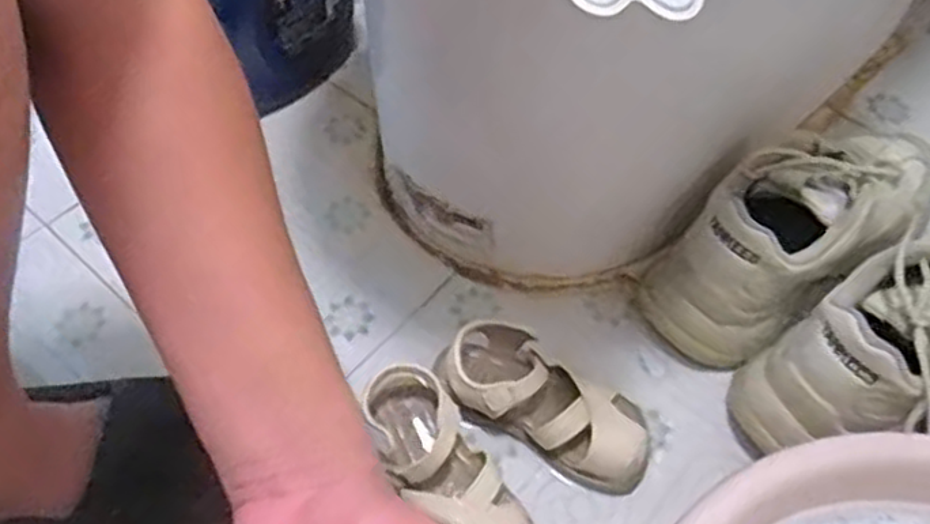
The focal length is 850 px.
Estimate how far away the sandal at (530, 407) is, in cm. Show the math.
Endpoints: (449, 342), (644, 476)
True span ≈ 16.7 cm
Apparent span = sqrt((644 - 449)^2 + (476 - 342)^2) = 237 px
Distance from the camera = focal length * true span / apparent span = 850 * 16.7 / 237 = 59.9 cm
